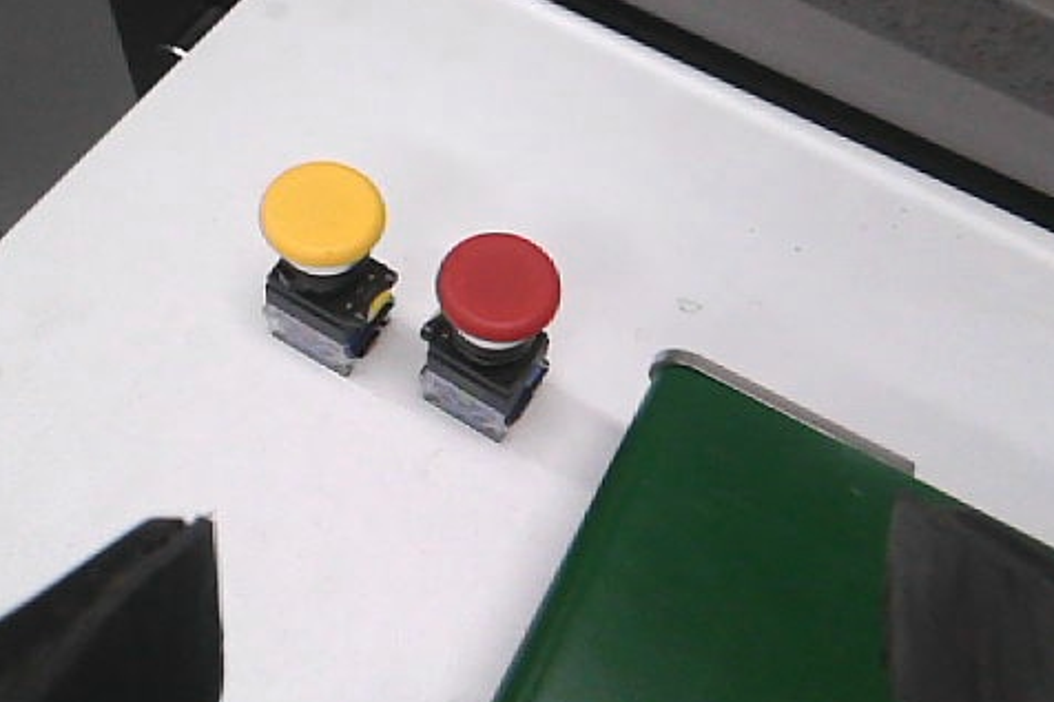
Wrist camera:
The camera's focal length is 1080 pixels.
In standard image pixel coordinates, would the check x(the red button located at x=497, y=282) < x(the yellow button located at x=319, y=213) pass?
no
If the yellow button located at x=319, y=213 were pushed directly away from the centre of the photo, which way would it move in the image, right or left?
left
